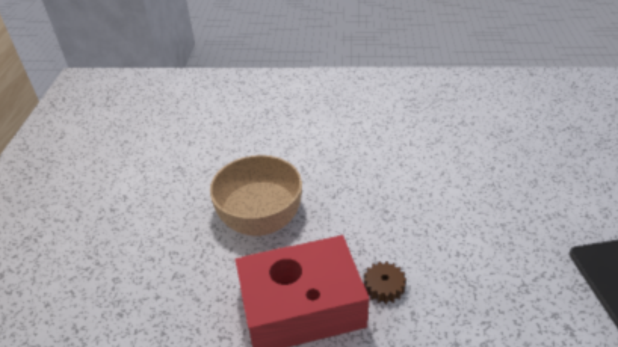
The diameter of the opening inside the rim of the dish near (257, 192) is 10 cm.
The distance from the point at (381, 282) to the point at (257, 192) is 20 cm.
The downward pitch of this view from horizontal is 42°.
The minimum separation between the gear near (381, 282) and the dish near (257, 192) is 10 cm.
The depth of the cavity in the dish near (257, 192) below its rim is 4 cm.
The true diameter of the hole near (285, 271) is 3 cm.
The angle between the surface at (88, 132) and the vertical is 90°.
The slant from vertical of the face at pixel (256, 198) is 90°.
